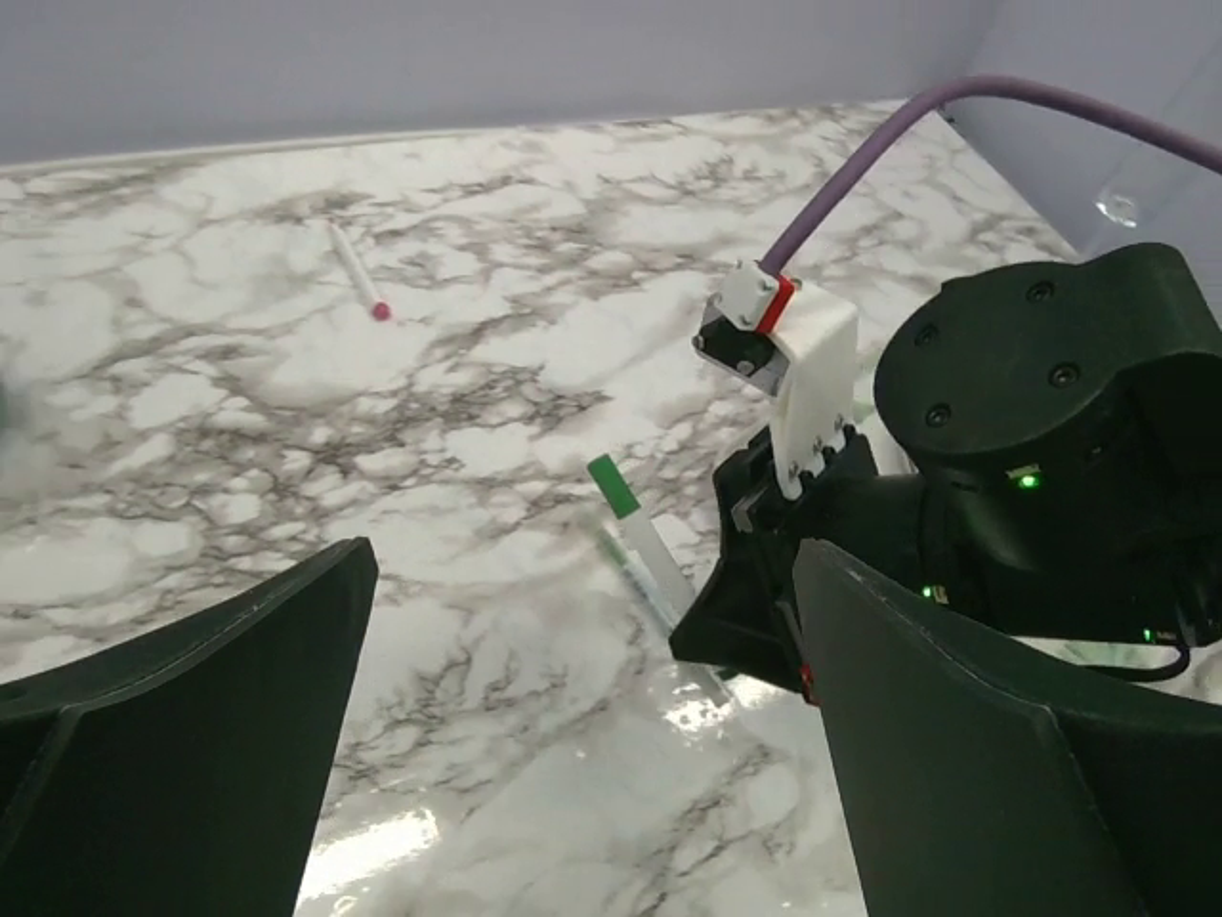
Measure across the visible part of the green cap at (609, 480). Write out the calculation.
Real size ~ 3.0 cm
Opposite edges: (596, 458), (630, 514)
Size in the image = sqrt((630 - 596)**2 + (514 - 458)**2) = 66 px
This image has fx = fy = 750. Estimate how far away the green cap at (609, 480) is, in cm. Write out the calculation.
Depth = focal length * real size / size in the image = 750 * 3.0 / 66 = 34.1 cm
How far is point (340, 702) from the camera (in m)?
0.132
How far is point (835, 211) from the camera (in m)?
0.731
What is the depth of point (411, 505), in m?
0.474
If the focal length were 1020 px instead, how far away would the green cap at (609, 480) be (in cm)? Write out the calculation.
Depth = focal length * real size / size in the image = 1020 * 3.0 / 66 = 46.4 cm
